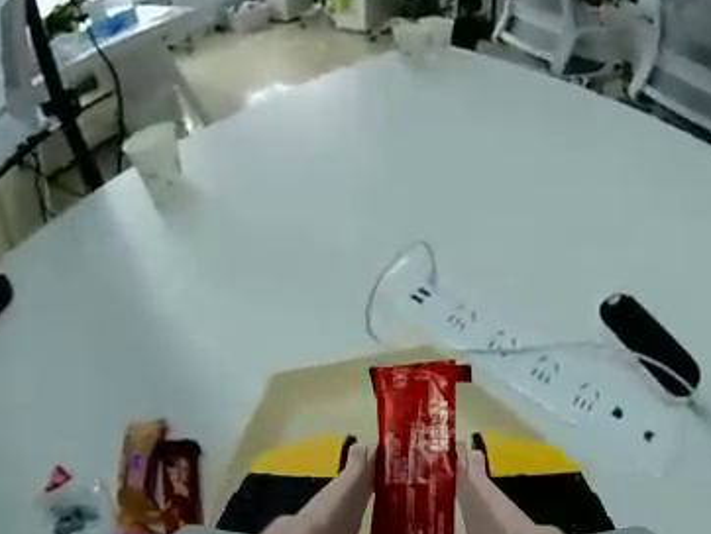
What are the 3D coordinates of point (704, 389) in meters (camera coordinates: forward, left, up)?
(0.254, -0.295, -0.115)

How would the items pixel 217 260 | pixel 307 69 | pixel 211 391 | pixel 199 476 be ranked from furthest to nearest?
1. pixel 307 69
2. pixel 217 260
3. pixel 211 391
4. pixel 199 476

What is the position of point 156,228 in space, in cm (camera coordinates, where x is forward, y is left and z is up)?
(47.1, 24.8, 4.3)

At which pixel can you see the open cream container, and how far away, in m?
(295, 403), 0.294 m

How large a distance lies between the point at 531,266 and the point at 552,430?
17.0cm

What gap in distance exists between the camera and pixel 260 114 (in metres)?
0.652

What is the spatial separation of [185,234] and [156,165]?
10.8cm

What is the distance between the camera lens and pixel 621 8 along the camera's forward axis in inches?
53.90

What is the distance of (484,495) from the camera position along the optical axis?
7.7 cm

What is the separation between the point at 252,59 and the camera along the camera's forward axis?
3.158 metres

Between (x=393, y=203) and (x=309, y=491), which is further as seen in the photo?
(x=393, y=203)

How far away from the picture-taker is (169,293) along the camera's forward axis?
0.398 metres

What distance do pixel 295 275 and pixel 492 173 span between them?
10.67 inches

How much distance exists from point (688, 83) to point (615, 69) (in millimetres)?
465

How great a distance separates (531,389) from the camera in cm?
29.2

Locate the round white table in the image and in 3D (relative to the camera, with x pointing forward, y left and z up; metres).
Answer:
(272, 226), at (0.452, 0.093, 0.043)

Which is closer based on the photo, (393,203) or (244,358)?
(244,358)

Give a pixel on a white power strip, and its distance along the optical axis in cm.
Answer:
[539,364], 30.5 cm

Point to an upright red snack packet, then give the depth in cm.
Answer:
(415, 489), 11.0 cm

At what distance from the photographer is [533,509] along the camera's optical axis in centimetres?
6.8

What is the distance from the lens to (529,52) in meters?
1.566
